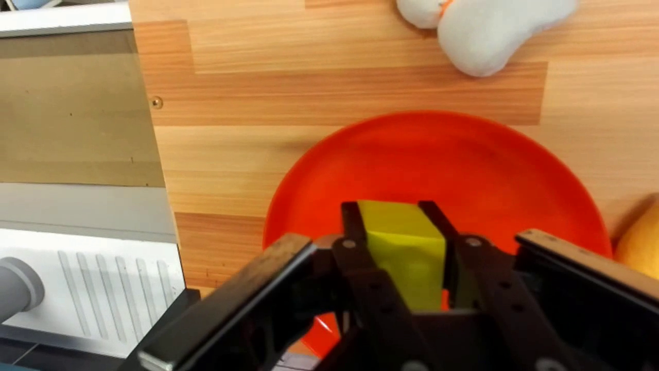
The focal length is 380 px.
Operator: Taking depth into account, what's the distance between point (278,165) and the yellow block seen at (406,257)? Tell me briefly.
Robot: 115 millimetres or so.
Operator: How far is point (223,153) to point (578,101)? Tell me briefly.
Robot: 196 millimetres
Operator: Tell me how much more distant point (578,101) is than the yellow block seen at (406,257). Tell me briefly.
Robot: The gap is 42 millimetres.
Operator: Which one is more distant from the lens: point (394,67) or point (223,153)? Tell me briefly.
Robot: Probably point (223,153).
